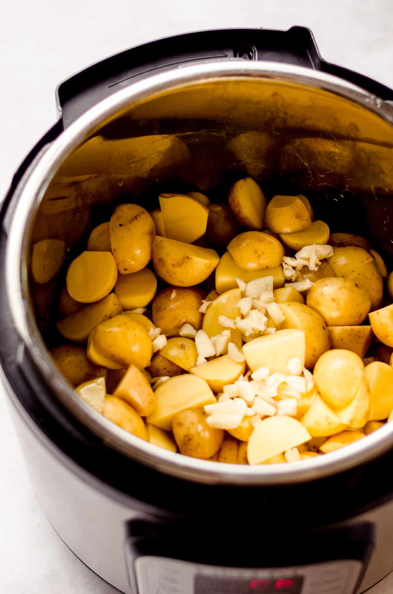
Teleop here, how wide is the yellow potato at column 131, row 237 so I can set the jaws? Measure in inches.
1.1 in or so.
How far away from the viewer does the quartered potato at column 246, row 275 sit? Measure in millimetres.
About 567 mm from the camera.
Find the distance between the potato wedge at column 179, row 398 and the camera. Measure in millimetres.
I'd say 493 mm.
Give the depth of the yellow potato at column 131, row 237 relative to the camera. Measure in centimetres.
54.2 cm or so.
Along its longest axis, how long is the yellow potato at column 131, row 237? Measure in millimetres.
It comes to about 44 mm.
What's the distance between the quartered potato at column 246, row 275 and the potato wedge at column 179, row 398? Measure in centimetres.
About 11.5 cm apart.
